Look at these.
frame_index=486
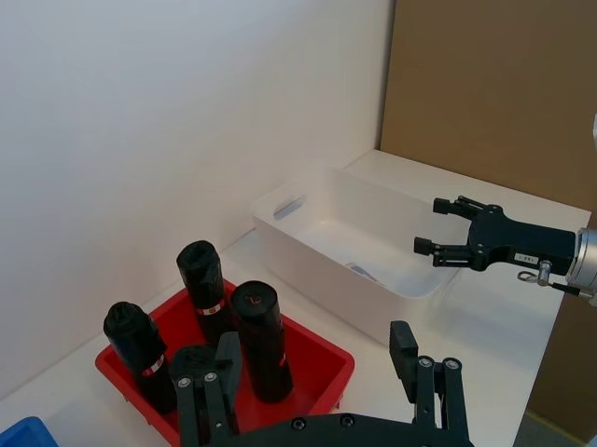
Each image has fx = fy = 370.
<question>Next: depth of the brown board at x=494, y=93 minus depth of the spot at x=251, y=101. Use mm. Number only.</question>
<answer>162</answer>
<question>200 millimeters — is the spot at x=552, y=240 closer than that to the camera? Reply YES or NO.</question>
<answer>NO</answer>
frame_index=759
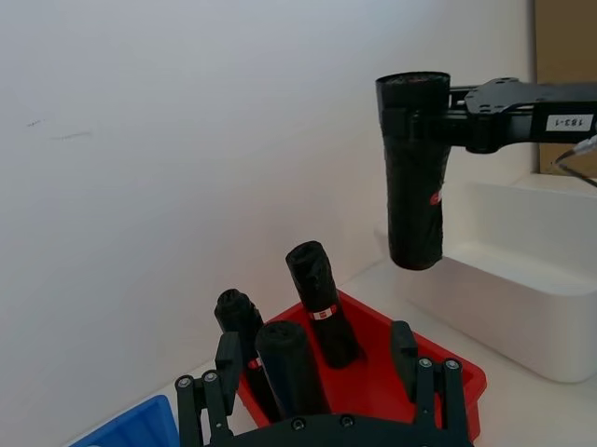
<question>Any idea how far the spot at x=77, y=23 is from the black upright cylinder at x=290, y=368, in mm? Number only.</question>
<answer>421</answer>
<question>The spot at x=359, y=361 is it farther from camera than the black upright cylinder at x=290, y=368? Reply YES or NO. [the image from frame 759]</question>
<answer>YES</answer>
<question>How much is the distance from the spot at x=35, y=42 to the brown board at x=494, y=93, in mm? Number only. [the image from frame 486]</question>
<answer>775</answer>
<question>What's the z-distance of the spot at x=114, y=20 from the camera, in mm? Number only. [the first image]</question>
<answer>394</answer>
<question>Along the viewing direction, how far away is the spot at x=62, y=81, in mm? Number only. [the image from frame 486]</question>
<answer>376</answer>
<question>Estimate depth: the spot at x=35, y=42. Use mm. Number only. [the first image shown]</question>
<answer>349</answer>
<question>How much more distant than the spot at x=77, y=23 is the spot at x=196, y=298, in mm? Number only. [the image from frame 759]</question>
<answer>118</answer>
